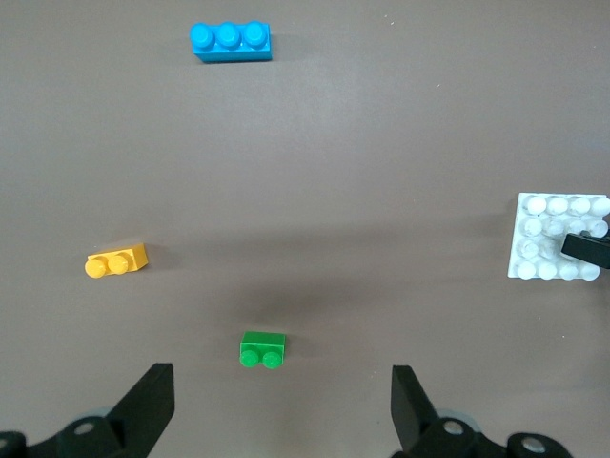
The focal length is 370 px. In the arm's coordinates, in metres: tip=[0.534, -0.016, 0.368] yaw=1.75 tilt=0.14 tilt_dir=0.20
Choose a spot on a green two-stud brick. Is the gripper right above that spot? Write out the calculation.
Green two-stud brick: pixel (261, 347)
Where the gripper would land: (299, 217)
Gap right in the image ~ -0.059 m
Gap up in the image ~ -0.180 m
Image right, in the arm's axes = (cos(yaw), sin(yaw)) = (cos(1.75), sin(1.75)) = (-0.178, 0.984)
Image up, in the arm's axes = (-sin(yaw), cos(yaw)) = (-0.984, -0.178)
Move = gap right * image right + gap up * image up = -0.059 * (-0.178, 0.984) + (-0.180) * (-0.984, -0.178) = (0.188, -0.026) m
Target = tip + move = (0.534, -0.016) + (0.188, -0.026) = (0.722, -0.042) m
Distance to move = sqrt(0.188**2 + (-0.026)**2) = 0.190 m
Lined up (within 0.02 m)? 0.190 >= 0.02, so no
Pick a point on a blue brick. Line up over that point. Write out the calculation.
Blue brick: pixel (230, 42)
Where the gripper would land: (299, 217)
Gap right in the image ~ -0.077 m
Gap up in the image ~ 0.221 m
Image right, in the arm's axes = (cos(yaw), sin(yaw)) = (cos(1.75), sin(1.75)) = (-0.178, 0.984)
Image up, in the arm's axes = (-sin(yaw), cos(yaw)) = (-0.984, -0.178)
Move = gap right * image right + gap up * image up = -0.077 * (-0.178, 0.984) + 0.221 * (-0.984, -0.178) = (-0.204, -0.115) m
Target = tip + move = (0.534, -0.016) + (-0.204, -0.115) = (0.330, -0.131) m
Distance to move = sqrt((-0.204)**2 + (-0.115)**2) = 0.234 m
Lined up already (within 0.02 m)? 0.234 >= 0.02, so no
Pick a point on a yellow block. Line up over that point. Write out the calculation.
Yellow block: pixel (119, 261)
Where the gripper would land: (299, 217)
Gap right in the image ~ -0.239 m
Gap up in the image ~ -0.043 m
Image right, in the arm's axes = (cos(yaw), sin(yaw)) = (cos(1.75), sin(1.75)) = (-0.178, 0.984)
Image up, in the arm's axes = (-sin(yaw), cos(yaw)) = (-0.984, -0.178)
Move = gap right * image right + gap up * image up = -0.239 * (-0.178, 0.984) + (-0.043) * (-0.984, -0.178) = (0.085, -0.228) m
Target = tip + move = (0.534, -0.016) + (0.085, -0.228) = (0.619, -0.244) m
Distance to move = sqrt(0.085**2 + (-0.228)**2) = 0.243 m
Lined up already (within 0.02 m)? 0.243 >= 0.02, so no
